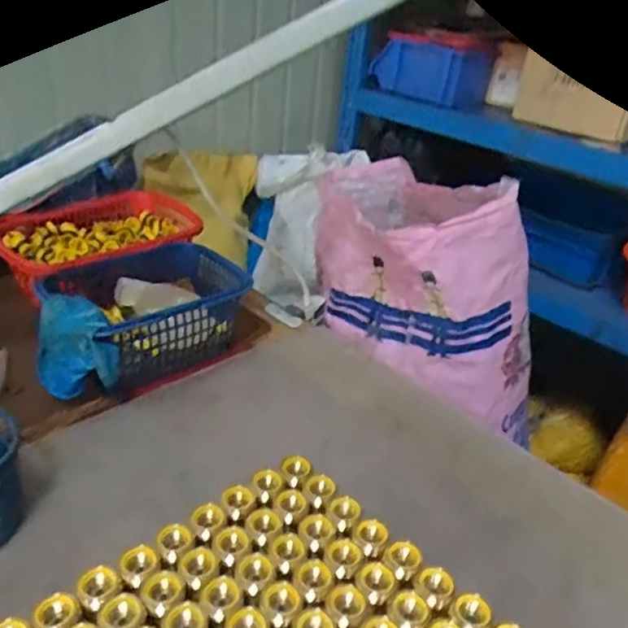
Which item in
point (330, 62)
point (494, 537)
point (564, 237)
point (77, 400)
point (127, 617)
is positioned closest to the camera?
point (127, 617)

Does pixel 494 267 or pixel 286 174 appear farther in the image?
pixel 286 174

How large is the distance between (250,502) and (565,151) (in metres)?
0.91

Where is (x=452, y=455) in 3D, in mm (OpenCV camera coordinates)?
(156, 160, 680)

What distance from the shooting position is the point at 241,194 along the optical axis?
4.198 feet

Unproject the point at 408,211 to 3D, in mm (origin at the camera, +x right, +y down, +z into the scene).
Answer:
(167, -181, 1061)

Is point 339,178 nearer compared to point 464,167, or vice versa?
point 339,178

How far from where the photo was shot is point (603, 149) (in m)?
1.03

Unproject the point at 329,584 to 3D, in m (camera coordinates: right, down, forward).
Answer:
(0.011, 0.205, 0.458)

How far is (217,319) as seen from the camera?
2.561 ft

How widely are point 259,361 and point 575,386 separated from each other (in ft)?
3.44

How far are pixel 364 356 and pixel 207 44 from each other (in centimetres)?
78.1

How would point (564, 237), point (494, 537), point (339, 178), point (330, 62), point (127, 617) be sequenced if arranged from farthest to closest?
point (330, 62) > point (564, 237) > point (339, 178) > point (494, 537) > point (127, 617)

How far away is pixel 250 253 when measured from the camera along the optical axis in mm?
1292

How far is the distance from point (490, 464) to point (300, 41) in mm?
488

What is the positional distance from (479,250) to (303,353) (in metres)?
0.27

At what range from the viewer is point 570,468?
59.18 inches

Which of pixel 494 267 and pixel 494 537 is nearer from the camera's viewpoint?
pixel 494 537

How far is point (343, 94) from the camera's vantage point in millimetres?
1418

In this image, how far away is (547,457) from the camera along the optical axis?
1.53m

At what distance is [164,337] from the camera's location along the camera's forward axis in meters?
0.73

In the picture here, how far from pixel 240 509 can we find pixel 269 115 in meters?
0.99

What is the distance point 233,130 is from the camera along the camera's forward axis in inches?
49.26
